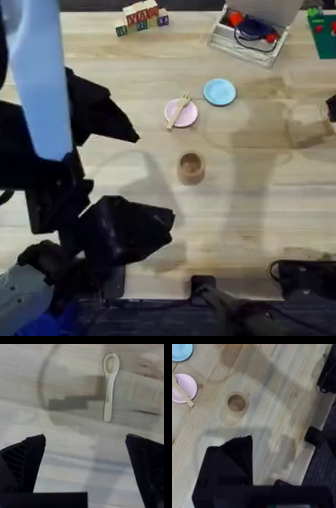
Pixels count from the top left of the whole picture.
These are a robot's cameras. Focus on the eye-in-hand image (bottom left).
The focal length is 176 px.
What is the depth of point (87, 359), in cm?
27.4
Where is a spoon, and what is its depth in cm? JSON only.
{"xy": [109, 385], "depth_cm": 28.8}
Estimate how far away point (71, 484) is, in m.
0.38
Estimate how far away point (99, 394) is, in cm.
29.7
